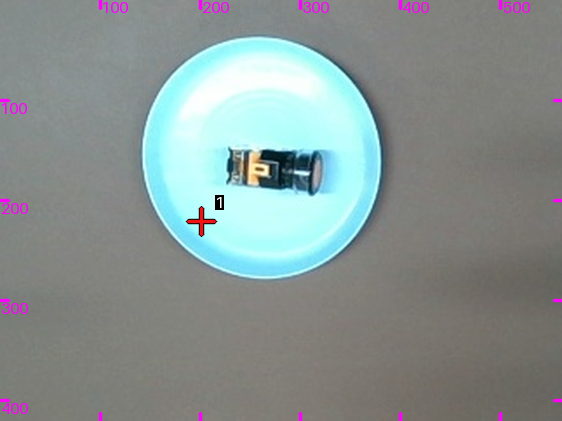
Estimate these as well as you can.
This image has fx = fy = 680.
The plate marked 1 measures 19 cm across.
